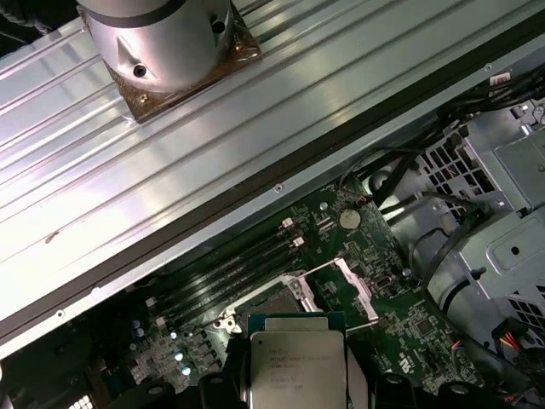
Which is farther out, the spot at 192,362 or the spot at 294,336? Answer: spot at 192,362
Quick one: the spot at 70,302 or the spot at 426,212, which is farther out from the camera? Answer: spot at 426,212
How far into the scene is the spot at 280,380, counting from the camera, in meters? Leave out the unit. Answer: 0.141
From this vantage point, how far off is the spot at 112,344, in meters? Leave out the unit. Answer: 0.324
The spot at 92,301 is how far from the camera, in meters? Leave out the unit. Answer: 0.182
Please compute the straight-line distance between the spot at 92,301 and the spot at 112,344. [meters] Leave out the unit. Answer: 0.173
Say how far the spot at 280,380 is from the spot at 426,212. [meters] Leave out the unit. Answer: 0.263
